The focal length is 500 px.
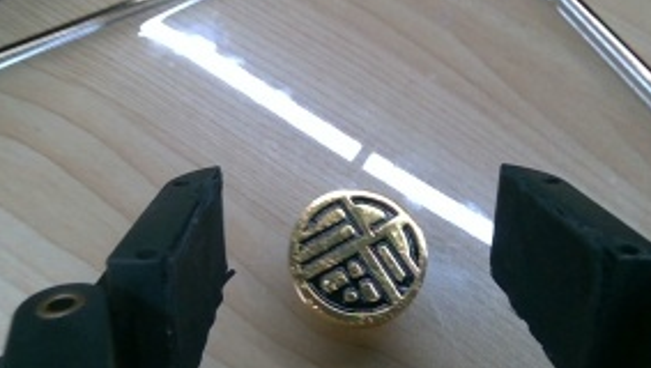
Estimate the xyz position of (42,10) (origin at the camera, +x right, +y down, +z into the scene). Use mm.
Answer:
(-104, -64, 179)

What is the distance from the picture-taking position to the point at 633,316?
0.07 m

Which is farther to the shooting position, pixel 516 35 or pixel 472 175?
pixel 516 35

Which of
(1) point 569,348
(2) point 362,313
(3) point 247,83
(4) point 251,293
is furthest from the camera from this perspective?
(3) point 247,83

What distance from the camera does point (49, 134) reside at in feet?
0.52

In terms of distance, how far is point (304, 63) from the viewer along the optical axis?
175mm

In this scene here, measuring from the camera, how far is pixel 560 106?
17.3 cm

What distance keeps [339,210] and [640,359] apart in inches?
2.67

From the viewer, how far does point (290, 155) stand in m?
0.16

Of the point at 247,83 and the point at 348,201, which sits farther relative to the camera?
the point at 247,83

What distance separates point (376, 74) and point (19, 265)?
127 mm

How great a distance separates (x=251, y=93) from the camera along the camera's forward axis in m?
0.17

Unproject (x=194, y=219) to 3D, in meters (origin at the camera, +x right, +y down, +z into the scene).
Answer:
(-0.021, 0.006, 0.079)

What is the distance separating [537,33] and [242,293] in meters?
0.14

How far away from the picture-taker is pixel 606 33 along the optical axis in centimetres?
18.6

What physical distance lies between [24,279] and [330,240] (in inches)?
3.55

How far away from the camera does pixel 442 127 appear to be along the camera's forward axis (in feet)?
0.55
